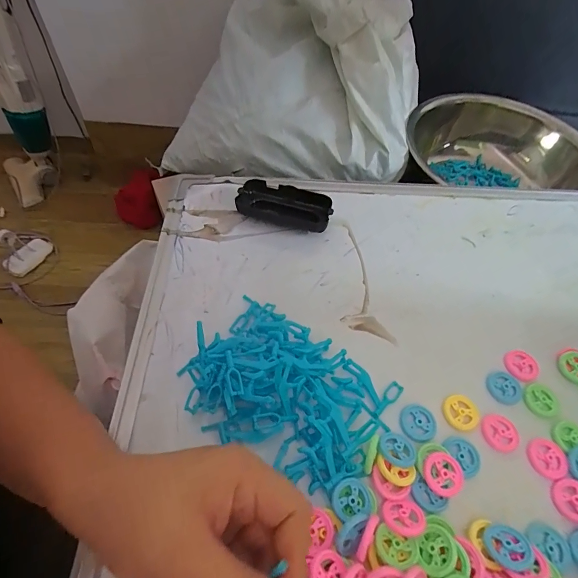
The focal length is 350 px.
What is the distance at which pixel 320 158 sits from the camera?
0.66m

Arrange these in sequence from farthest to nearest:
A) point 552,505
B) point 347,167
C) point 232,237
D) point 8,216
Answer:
point 8,216, point 347,167, point 232,237, point 552,505

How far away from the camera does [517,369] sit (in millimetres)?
335

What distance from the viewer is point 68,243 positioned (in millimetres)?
1058

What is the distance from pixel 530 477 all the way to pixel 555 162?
0.65 metres

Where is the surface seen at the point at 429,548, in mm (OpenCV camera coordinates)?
(96, 176, 239)

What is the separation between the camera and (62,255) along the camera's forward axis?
1043mm

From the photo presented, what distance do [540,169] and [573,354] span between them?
0.54 m

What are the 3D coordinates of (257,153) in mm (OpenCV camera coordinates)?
(-58, -251, 653)

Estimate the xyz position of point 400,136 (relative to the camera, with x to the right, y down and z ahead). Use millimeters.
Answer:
(206, -282, 653)

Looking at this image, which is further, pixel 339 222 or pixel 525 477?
pixel 339 222

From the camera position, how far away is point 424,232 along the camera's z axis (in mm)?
440

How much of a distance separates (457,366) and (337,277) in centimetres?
14.6

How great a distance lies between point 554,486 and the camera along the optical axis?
279 mm

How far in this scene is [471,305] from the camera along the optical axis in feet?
1.25

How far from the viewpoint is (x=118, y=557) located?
168 millimetres

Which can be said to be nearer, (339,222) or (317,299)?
(317,299)

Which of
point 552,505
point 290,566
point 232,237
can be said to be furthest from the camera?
point 232,237

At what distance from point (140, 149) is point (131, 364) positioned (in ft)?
3.31

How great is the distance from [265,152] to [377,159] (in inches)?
8.08

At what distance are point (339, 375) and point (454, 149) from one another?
2.297ft

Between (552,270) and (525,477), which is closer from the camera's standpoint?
(525,477)

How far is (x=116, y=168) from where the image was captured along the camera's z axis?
3.762 ft
